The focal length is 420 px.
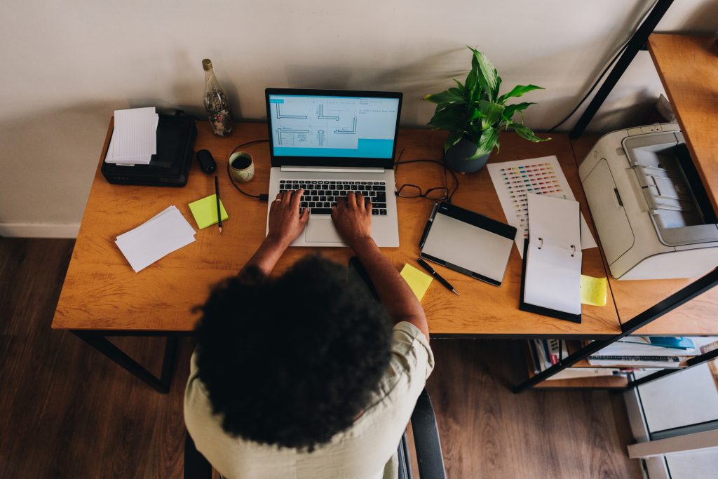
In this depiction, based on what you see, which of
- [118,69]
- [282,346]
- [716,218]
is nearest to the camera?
[282,346]

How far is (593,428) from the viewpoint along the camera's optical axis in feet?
6.01

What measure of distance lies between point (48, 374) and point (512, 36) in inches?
87.3

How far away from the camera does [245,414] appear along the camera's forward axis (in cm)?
69

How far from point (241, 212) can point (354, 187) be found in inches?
14.5

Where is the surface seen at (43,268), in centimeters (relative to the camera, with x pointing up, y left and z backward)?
(-14, 153, -202)

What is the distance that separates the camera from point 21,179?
1739 millimetres

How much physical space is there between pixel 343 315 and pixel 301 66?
3.04 ft

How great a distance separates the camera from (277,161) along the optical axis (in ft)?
4.46

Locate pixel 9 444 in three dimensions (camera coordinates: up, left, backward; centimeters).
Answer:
(-82, 139, -166)

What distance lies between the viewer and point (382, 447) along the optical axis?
0.83m

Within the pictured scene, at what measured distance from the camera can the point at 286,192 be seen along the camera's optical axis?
1.31 meters

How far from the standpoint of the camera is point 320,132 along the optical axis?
4.25ft

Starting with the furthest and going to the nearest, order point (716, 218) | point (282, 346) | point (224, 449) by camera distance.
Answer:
point (716, 218)
point (224, 449)
point (282, 346)

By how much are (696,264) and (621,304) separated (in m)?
0.22

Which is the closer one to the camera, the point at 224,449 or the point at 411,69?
the point at 224,449

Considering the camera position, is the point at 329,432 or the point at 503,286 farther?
the point at 503,286

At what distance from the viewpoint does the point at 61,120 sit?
148cm

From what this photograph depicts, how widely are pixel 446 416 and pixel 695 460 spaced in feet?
3.11

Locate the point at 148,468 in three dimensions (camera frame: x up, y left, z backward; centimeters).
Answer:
(-91, 83, -165)

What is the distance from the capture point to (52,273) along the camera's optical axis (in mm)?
2014

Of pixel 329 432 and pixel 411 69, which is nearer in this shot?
pixel 329 432

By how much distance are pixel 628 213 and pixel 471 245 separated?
45 centimetres
